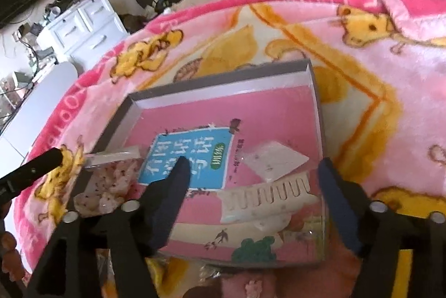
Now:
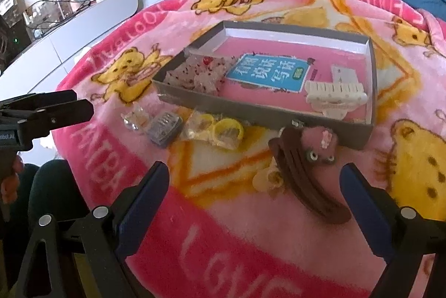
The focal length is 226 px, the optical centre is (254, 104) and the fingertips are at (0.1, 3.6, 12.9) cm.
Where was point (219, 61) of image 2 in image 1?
[122, 167]
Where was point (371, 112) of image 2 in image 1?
[326, 205]
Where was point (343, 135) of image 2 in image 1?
[283, 270]
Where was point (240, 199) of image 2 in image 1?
out of view
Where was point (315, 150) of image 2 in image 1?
out of view
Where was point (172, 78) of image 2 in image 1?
[80, 207]
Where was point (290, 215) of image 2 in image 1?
out of view
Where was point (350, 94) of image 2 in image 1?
[288, 203]
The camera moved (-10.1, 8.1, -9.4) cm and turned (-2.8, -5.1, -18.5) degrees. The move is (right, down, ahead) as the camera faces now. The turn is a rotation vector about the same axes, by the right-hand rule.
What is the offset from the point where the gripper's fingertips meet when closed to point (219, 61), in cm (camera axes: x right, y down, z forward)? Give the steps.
Same point in image 1: (122, 167)
Lens distortion: too large to triangulate
Depth by eye: about 34.8 cm
Right of the camera = (x - centre x) * depth / focal length = (219 - 254) * 34.8 / 226 = -5.4 cm
Down from the camera = (y - centre y) * depth / focal length = (61 - 104) * 34.8 / 226 = -6.6 cm
From the fingertips = (right, down, depth) - fingertips = (-5.4, -6.6, 34.8) - (0.1, 3.6, 12.9) = (-5.5, -10.2, 21.9) cm
Between the fingers? no
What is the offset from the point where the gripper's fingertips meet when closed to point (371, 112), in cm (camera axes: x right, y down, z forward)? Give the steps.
Same point in image 1: (326, 205)
Lens distortion: too large to triangulate
Depth by eye: about 23.9 cm
Right of the camera: about 13.7 cm
Down from the camera: about 0.9 cm
From the fingertips = (right, down, depth) - fingertips = (13.7, 0.9, 23.9) - (0.1, 3.6, 12.9) = (13.6, -2.7, 11.0) cm
Between the fingers? no
